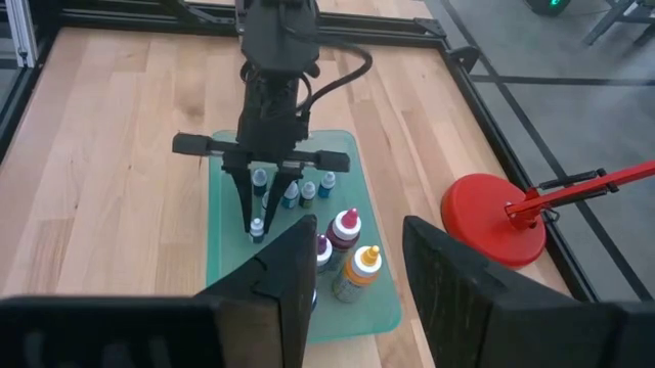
tool tip to the white cap near column 329, row 182, distance please 13.0 inches
what is distance of the tiny bottle near column 308, row 192 to the camera 16.6 inches
how much to nudge the hand left or right for the tiny bottle near column 308, row 192 1.3 inches to the left
